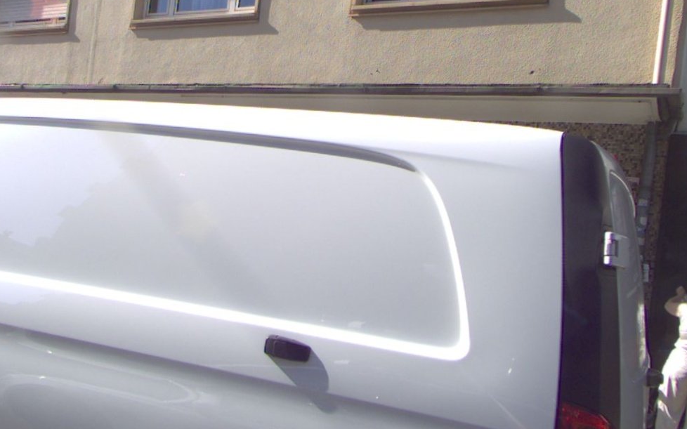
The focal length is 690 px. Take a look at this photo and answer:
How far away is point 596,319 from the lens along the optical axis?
1.53 m

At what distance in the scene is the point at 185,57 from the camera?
9.79 m

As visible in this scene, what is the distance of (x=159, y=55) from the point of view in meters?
9.98

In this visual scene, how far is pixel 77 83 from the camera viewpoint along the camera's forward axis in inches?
419

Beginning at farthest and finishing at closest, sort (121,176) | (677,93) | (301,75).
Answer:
1. (301,75)
2. (677,93)
3. (121,176)

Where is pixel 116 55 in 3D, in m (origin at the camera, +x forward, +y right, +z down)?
(10.36, -3.50, -2.35)

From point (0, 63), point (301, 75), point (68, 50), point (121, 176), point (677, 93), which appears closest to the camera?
point (121, 176)

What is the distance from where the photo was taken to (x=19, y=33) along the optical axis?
11.4m

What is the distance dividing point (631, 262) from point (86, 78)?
411 inches

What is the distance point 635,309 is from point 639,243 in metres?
0.14

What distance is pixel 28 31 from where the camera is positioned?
11248mm

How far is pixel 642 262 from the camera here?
5.07ft

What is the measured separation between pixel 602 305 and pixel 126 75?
9.86 metres

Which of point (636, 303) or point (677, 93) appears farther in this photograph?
point (677, 93)

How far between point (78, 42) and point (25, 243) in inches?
375

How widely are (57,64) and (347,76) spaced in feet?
17.4

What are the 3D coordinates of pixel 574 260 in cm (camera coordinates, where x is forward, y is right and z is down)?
(156, 49, 10)

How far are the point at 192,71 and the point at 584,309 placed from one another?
8826 millimetres

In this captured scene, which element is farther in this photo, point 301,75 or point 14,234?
point 301,75

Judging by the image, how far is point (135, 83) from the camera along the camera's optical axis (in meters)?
10.1

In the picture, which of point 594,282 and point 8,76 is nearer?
point 594,282

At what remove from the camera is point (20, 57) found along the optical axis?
1135cm

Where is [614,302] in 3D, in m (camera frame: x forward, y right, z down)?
(1.58, 0.58, 0.19)
